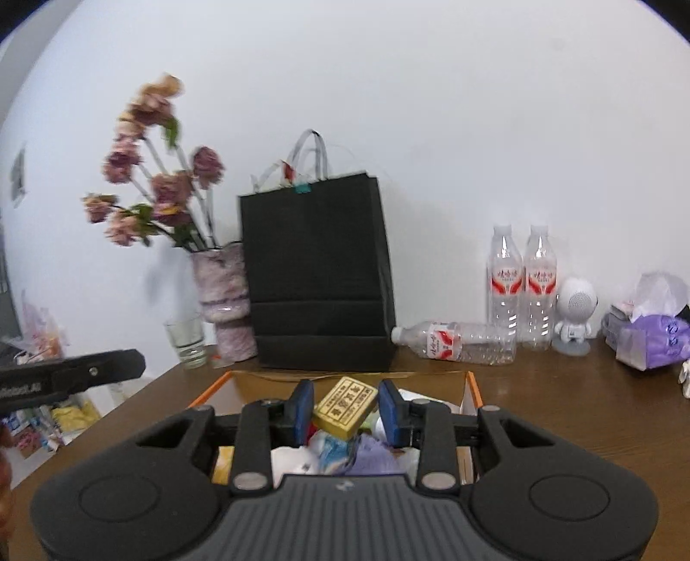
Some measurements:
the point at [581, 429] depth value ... 30.7 cm
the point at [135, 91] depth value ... 64.6 cm
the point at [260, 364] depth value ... 62.3 cm
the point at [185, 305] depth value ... 81.4 cm
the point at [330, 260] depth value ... 52.6 cm
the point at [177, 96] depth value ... 61.8 cm
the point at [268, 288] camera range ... 57.4 cm
